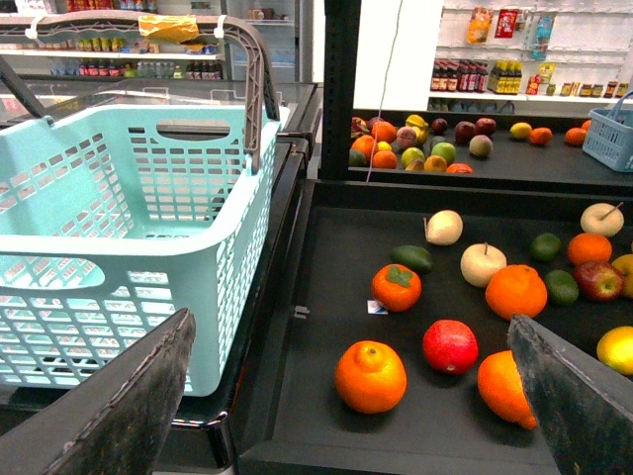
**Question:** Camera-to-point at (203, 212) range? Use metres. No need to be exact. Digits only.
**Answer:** 0.60

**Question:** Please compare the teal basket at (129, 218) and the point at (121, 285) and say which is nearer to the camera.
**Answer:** point at (121, 285)

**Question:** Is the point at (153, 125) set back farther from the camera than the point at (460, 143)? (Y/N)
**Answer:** N.

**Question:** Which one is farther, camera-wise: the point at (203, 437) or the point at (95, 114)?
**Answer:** point at (95, 114)

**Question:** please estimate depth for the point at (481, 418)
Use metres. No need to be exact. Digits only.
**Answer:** 0.52

